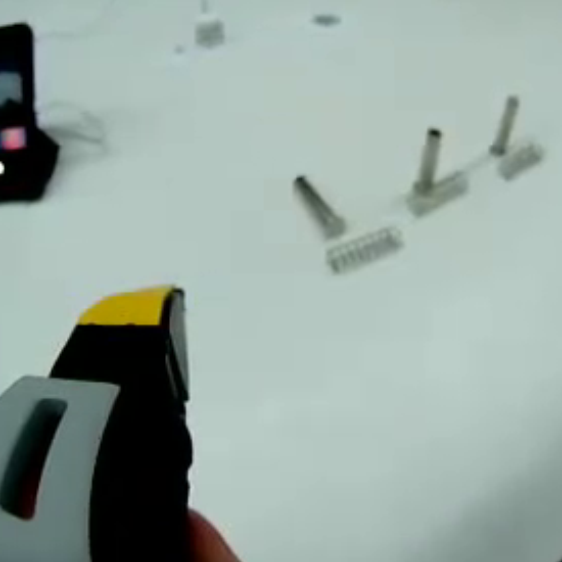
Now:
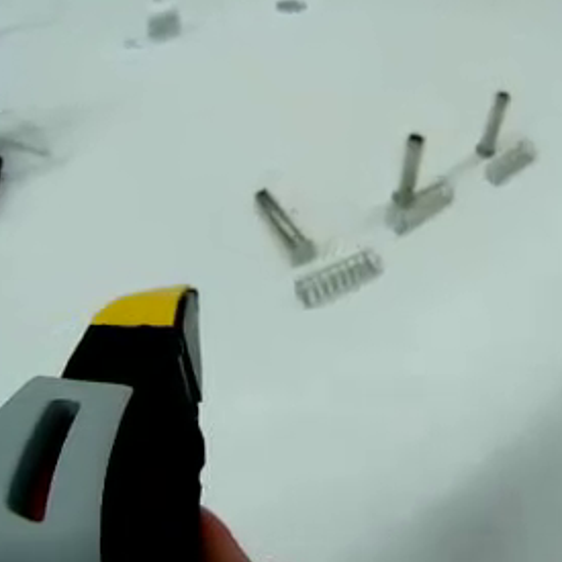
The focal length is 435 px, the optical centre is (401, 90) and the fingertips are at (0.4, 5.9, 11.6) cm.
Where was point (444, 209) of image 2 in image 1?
[459, 197]
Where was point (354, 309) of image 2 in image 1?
[379, 281]
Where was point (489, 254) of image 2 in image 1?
[497, 237]
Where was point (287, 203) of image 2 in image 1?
[320, 188]
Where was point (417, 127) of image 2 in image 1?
[436, 123]
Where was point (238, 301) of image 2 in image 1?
[274, 271]
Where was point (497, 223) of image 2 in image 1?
[509, 216]
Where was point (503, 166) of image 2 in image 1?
[513, 163]
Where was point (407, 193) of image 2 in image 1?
[426, 183]
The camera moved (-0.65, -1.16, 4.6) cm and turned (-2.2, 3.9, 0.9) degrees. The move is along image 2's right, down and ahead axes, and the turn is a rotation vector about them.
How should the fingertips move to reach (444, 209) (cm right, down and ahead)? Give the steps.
In image 1: (459, 197)
Lens distortion: small
With the camera's turn undone = (459, 197) rotated by (2.2, -3.9, -0.9) degrees = (430, 178)
Disparity in y = 178 - 209 = -31 px
Pixels from centre = 178 - 90 = 88 px
Depth = (focal length * move down - pixels from centre * move ahead) / disparity = (435 * (-1.16) - 88 * 4.6) / (-31) = (-504.6 - 404.8) / (-31) = -909.4 / (-31) = 29.3 cm
Right of the camera ≈ 3.0 cm
Down from the camera ≈ 8.3 cm
Offset = (right, down, depth) - fingertips = (3.0, 8.3, 29.3) - (0.4, 5.9, 11.6) = (2.6, 2.4, 17.7) cm
Is that point where the fingertips would close? no
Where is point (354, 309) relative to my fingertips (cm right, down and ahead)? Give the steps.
In image 1: (379, 281)
Lens distortion: too large to triangulate
Estimated depth ≈ 22.2 cm
Right of the camera ≈ -2.7 cm
Down from the camera ≈ 12.4 cm
Offset = (right, down, depth) - fingertips = (-2.7, 12.4, 22.2) - (0.4, 5.9, 11.6) = (-3.1, 6.5, 10.6) cm
Is that point where the fingertips would close? no
